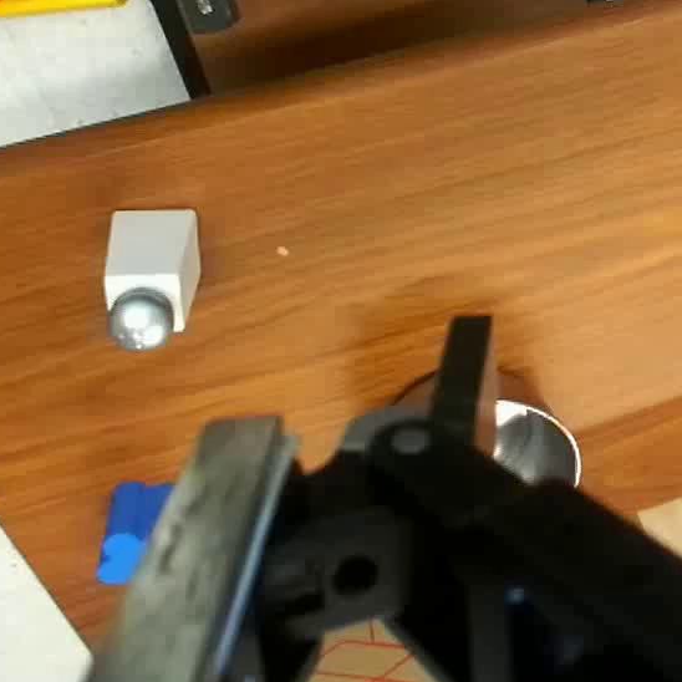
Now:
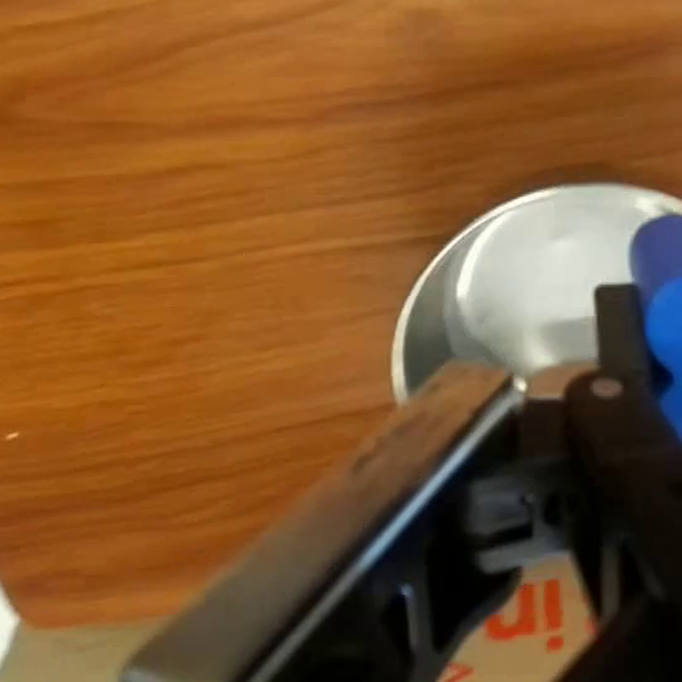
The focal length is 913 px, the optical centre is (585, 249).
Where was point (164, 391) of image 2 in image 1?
hidden
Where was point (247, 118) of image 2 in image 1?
[249, 373]
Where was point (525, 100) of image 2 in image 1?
[417, 337]
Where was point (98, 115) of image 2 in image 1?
[157, 386]
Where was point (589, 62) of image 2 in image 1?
[452, 313]
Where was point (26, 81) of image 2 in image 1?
[110, 376]
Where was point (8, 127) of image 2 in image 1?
[98, 402]
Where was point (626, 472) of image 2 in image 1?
on the gripper
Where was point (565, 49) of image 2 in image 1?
[438, 309]
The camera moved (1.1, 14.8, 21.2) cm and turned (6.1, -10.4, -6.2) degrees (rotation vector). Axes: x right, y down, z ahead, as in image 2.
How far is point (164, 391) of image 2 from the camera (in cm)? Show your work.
In image 1: hidden, so can't triangulate
Depth by eye ≈ 33.9 cm
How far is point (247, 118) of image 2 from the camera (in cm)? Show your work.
In image 1: (249, 373)
Lens distortion: small
Corrected for the turn = (249, 373) rotated by (-6.1, 10.4, 6.2) degrees = (407, 438)
Disparity in y = 438 - 118 = 320 px
Pixels from centre = 438 - 249 = 189 px
Depth = (focal length × move down - pixels from centre × move ahead) / disparity = (913 × 14.8 - 189 × 21.2) / 320 = (13512.4 - 4006.8) / 320 = 9505.6 / 320 = 29.7 cm
